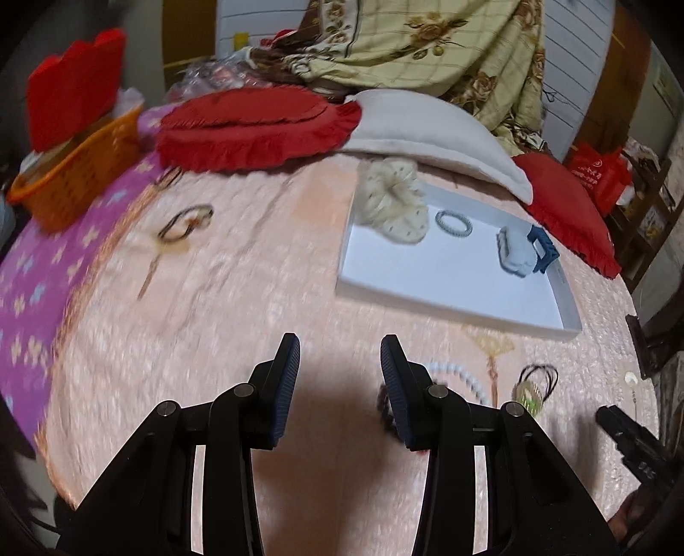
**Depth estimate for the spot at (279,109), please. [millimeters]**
358 mm.

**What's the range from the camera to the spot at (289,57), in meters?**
0.664 m.

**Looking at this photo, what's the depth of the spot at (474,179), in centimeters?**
47.1 cm.

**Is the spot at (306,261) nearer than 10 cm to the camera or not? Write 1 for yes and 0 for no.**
0

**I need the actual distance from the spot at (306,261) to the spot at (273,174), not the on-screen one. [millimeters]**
183 mm.

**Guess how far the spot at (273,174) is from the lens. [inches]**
14.6 in.

